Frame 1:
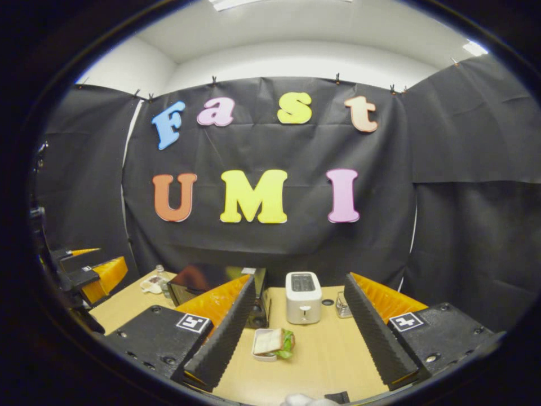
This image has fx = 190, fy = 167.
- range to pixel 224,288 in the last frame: 4.7 inches
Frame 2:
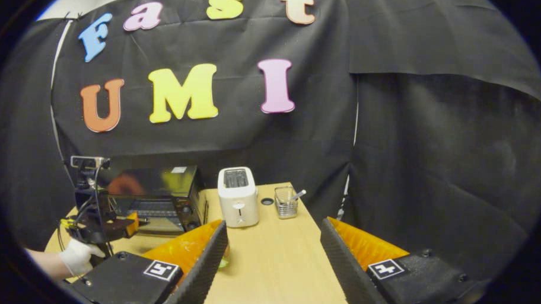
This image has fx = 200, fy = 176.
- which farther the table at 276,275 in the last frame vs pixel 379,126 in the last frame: pixel 379,126 in the last frame
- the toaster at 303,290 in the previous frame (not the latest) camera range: 21.3 inches
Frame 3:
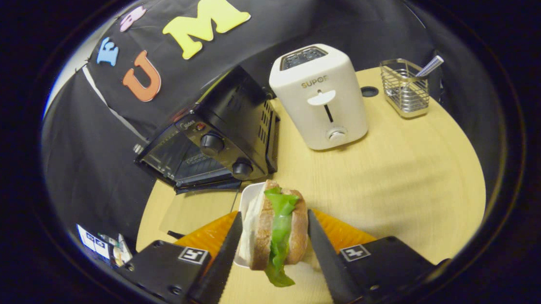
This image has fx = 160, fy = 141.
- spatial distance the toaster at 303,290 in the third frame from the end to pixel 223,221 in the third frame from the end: 23.3 inches
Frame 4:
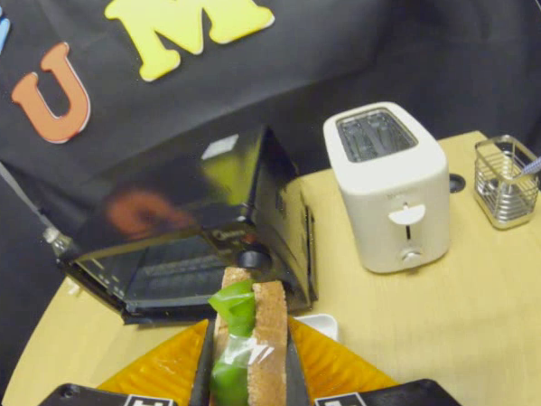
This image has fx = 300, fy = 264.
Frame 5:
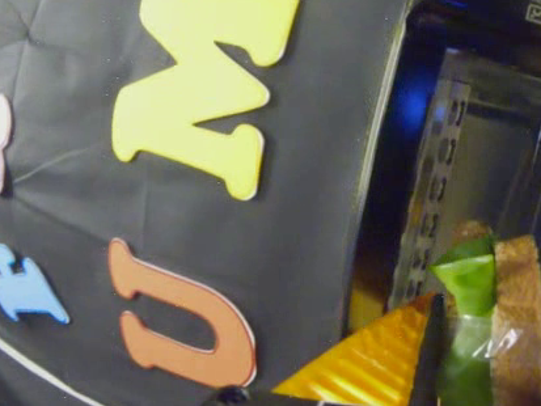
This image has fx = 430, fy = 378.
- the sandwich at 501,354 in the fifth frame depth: 3.9 inches
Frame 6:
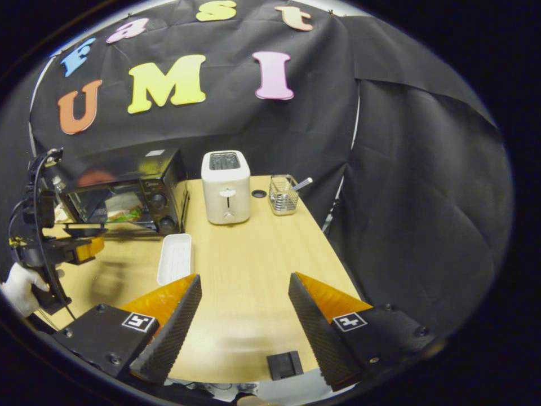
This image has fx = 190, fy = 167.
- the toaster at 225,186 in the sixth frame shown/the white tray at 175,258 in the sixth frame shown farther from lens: the toaster
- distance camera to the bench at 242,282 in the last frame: 13.5 inches
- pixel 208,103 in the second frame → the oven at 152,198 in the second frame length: 22.5 inches
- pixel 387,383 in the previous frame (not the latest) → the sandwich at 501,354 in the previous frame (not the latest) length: 1.4 inches
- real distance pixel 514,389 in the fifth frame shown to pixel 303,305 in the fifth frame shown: 23.4 inches
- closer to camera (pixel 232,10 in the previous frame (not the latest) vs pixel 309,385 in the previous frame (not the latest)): pixel 309,385 in the previous frame (not the latest)
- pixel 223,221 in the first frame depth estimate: 37.6 inches
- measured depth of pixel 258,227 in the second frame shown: 24.1 inches
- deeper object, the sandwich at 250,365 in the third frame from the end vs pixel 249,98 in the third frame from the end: pixel 249,98 in the third frame from the end
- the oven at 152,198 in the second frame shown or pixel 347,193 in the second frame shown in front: the oven at 152,198 in the second frame shown
